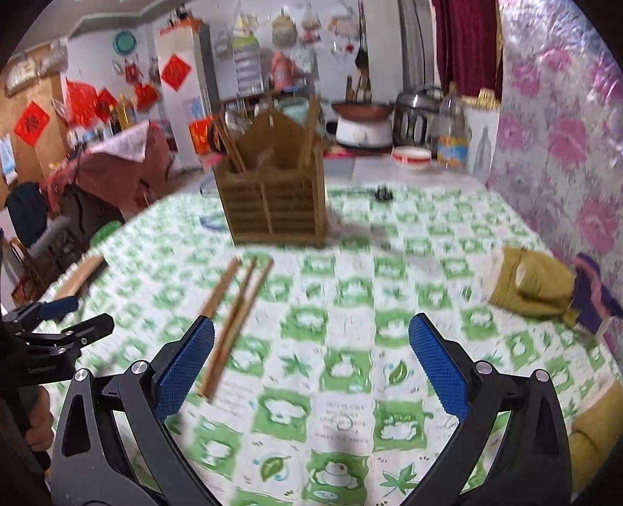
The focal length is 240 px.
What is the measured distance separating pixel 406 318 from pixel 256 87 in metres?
2.267

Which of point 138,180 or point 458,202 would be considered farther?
point 138,180

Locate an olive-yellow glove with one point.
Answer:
[534,284]

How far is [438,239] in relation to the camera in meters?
0.332

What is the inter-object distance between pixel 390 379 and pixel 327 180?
545mm

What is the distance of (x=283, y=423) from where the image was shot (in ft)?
0.486

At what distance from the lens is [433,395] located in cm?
15.0

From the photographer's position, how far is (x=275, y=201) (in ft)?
1.047

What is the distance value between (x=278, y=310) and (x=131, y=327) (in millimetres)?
196

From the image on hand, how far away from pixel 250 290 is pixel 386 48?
7.609 feet

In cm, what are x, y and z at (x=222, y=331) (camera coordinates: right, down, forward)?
(-9.4, 8.6, 22.9)

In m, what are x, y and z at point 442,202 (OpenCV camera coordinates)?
(0.272, -0.096, 0.441)

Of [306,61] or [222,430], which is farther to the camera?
[306,61]

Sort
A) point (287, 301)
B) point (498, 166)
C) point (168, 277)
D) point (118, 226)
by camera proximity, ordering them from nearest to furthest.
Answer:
point (287, 301) < point (168, 277) < point (498, 166) < point (118, 226)

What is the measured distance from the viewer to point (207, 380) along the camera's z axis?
0.590ft

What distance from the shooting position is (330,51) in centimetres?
172.8

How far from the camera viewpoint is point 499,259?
22.7 centimetres

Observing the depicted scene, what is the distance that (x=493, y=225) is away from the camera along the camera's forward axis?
1.166 ft
